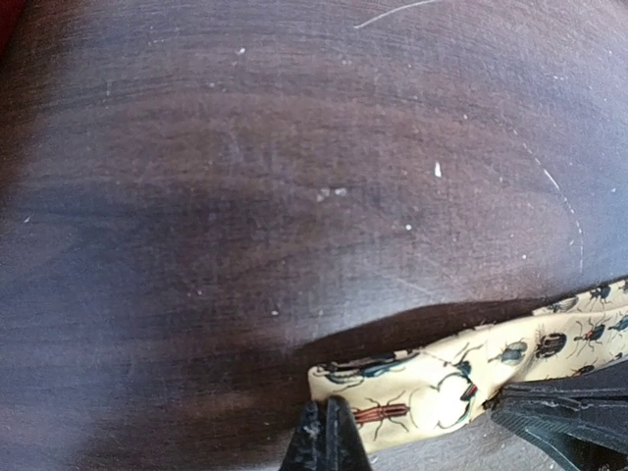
Which of these two is further from the camera: pixel column 111, row 184, pixel column 420, row 139?

Pixel column 420, row 139

Please report the distance between the lens and pixel column 369, row 368.

About 3.5 inches

Is pixel column 88, row 411 nearer to the camera than pixel column 514, row 146, or the other way round?

Pixel column 88, row 411

Is the separation between pixel column 305, row 155 and the camera under 2 inches? Reply YES or NO.

NO

What depth does the camera see pixel column 412, row 115 at?

About 3.8 inches

Give me the direct distance from pixel column 412, row 115 to pixel column 305, row 155.

About 1.5 inches

